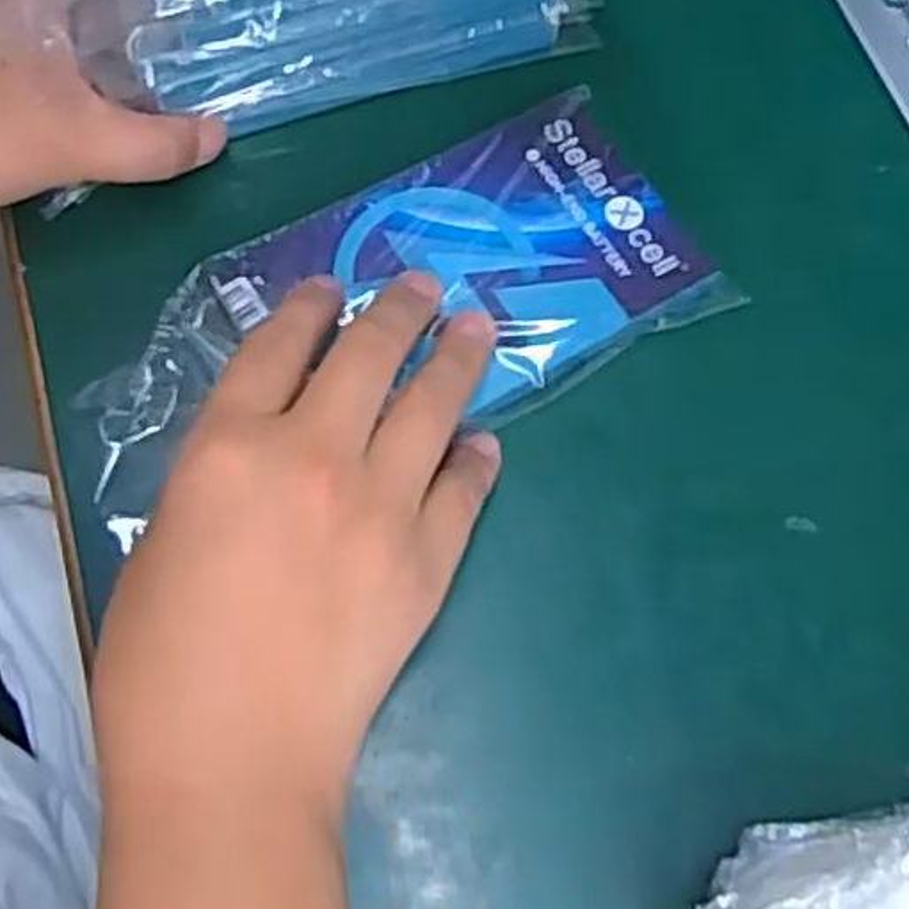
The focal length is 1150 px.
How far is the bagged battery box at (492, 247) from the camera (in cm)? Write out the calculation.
Edge pixels: (94, 507), (686, 234)
True size ≈ 19.7 cm
Apparent size = √((686 - 94)² + (507 - 234)²) = 652 px
Distance = focal length · true size / apparent size = 1150 · 19.7 / 652 = 34.7 cm
